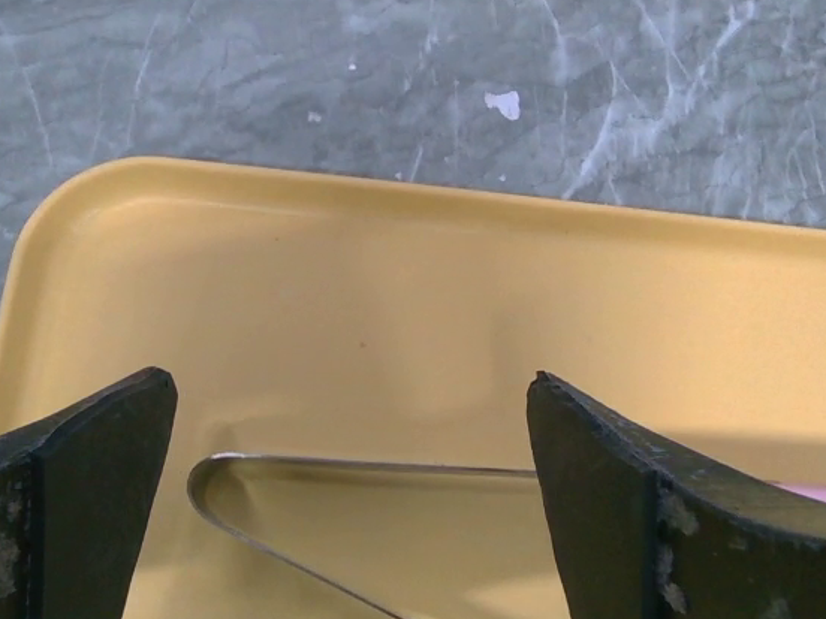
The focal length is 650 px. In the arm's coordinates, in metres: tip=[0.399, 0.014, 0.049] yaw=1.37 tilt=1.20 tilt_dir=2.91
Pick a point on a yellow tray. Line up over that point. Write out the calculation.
Yellow tray: at (350, 307)
Going straight down, the gripper lands at: (342, 403)
Gap right in the picture ≈ 0.001 m
Gap up in the picture ≈ 0.028 m
Picture right, in the arm's axes = (cos(yaw), sin(yaw)) = (cos(1.37), sin(1.37)) = (0.199, 0.980)
Picture up, in the arm's axes = (-sin(yaw), cos(yaw)) = (-0.980, 0.199)
Move = gap right * picture right + gap up * picture up = 0.001 * (0.199, 0.980) + 0.028 * (-0.980, 0.199) = (-0.027, 0.007) m
Target = tip + move = (0.399, 0.014) + (-0.027, 0.007) = (0.372, 0.021) m
Distance to move = sqrt((-0.027)^2 + 0.007^2) = 0.028 m
Lined up already (within 0.02 m)? 0.028 >= 0.02, so no
